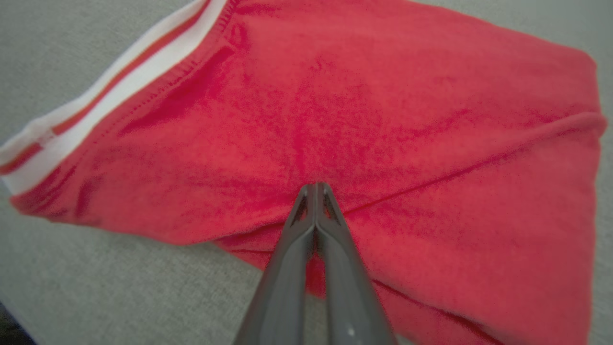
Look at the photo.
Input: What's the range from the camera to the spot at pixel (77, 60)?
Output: 17.1 cm
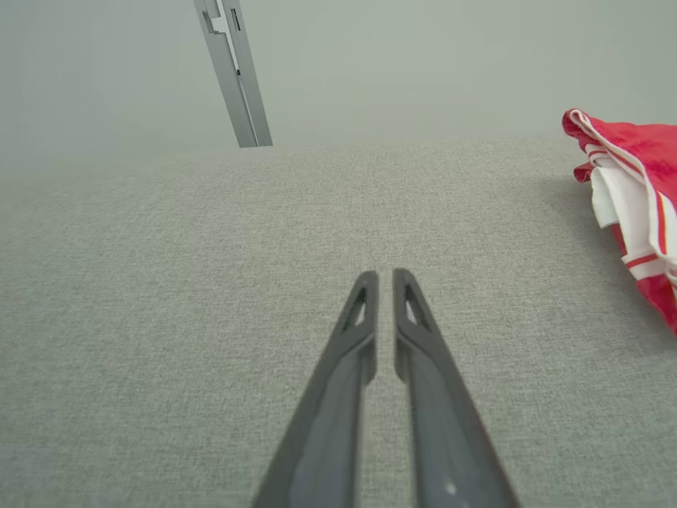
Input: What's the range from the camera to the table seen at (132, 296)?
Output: 23.9 cm
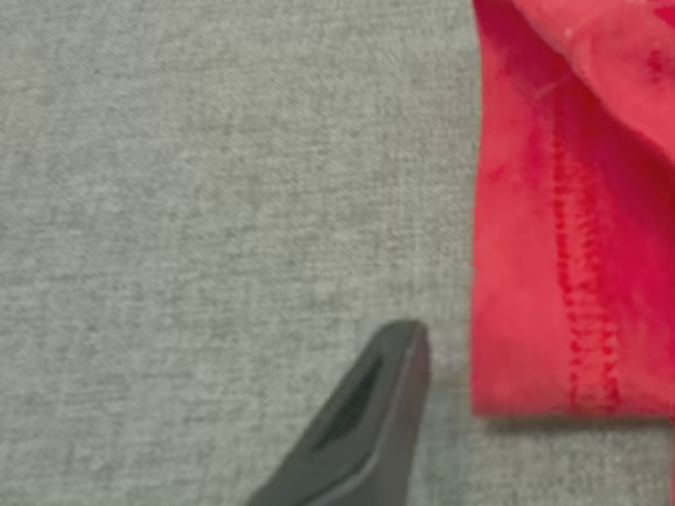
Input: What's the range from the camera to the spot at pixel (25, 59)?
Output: 17.5 cm
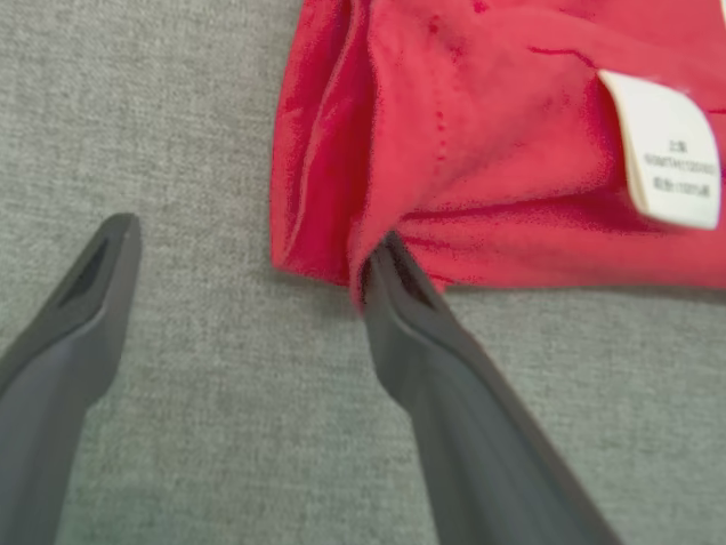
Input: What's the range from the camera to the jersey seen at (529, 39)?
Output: 12.1 cm
